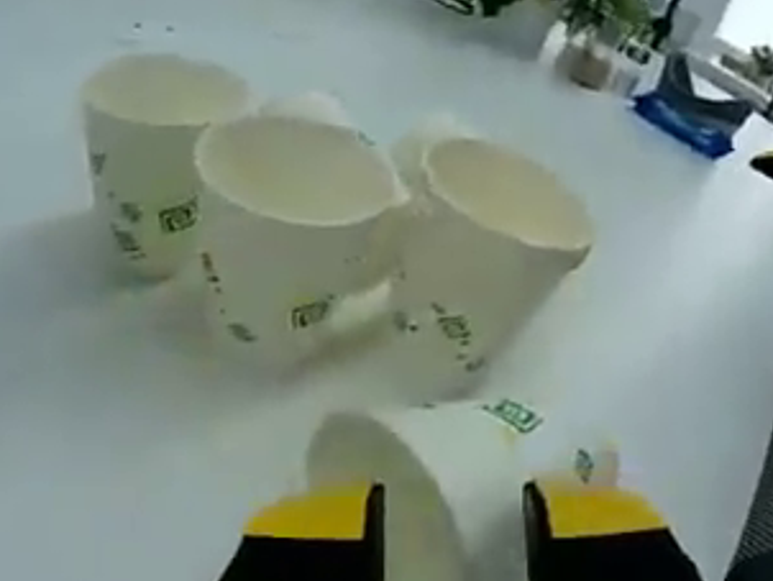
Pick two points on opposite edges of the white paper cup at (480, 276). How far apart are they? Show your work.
True span ≈ 5.6 cm
Edge pixels: (402, 257), (548, 294)
Span in pixels = √((548 - 402)² + (294 - 257)²) = 151 px
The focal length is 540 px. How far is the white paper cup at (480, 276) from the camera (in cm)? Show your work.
Depth = focal length · true span / span in pixels = 540 · 5.6 / 151 = 20.0 cm
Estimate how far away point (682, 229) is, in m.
0.501
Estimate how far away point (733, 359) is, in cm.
34.2
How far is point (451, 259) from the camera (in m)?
0.189
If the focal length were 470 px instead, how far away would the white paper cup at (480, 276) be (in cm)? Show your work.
Depth = focal length · true span / span in pixels = 470 · 5.6 / 151 = 17.4 cm
